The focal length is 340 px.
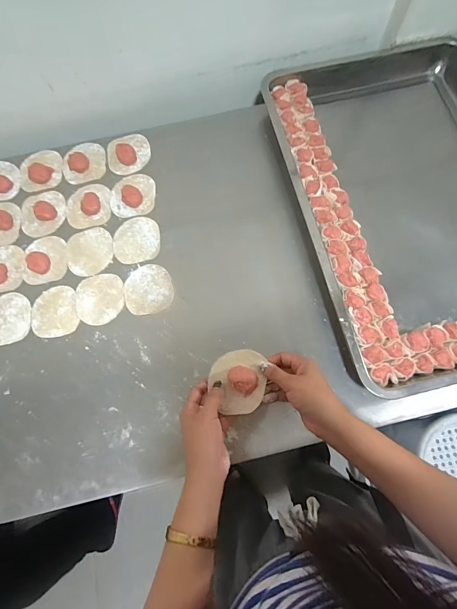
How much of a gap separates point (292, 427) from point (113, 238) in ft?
1.373

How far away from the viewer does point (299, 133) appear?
0.602 meters

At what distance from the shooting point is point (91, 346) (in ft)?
1.733

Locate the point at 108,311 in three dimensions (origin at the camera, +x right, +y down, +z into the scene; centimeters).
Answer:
(-19.2, 1.1, 54.5)

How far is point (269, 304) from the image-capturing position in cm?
54.3

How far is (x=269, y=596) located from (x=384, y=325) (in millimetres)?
353

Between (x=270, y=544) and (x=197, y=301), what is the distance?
0.335 meters

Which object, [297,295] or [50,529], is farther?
[50,529]

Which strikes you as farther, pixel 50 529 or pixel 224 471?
pixel 50 529

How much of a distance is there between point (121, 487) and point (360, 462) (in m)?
0.317

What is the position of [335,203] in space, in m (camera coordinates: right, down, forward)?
(0.176, -0.166, 0.560)

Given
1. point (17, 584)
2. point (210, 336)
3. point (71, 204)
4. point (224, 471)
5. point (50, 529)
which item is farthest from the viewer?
point (50, 529)

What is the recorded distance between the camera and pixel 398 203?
61.2 centimetres

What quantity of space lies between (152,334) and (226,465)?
22.7 cm

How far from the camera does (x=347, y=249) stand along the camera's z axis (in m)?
0.532

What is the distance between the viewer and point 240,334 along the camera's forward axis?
1.743 ft

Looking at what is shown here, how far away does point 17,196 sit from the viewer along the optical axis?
2.031ft

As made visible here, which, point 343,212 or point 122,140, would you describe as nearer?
point 343,212

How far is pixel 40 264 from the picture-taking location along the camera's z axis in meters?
0.565

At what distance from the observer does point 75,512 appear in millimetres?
958

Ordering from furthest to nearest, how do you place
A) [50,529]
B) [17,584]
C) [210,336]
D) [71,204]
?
[50,529]
[17,584]
[71,204]
[210,336]

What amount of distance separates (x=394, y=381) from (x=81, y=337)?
0.468 meters

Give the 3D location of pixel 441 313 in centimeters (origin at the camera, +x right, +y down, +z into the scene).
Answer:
(33.2, 1.4, 53.2)
